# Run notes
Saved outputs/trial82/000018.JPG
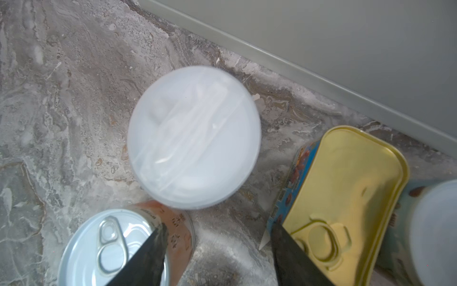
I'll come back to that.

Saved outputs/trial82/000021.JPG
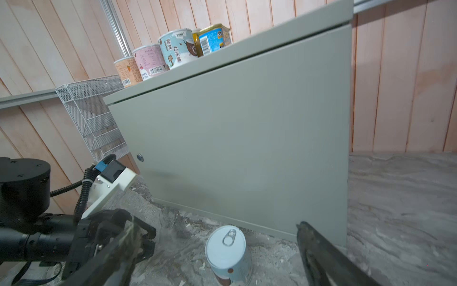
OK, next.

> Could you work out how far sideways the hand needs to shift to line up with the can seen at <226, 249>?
Maybe 2 centimeters right.
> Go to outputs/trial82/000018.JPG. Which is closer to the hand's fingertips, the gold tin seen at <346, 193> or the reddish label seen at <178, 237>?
The reddish label is the nearer one.
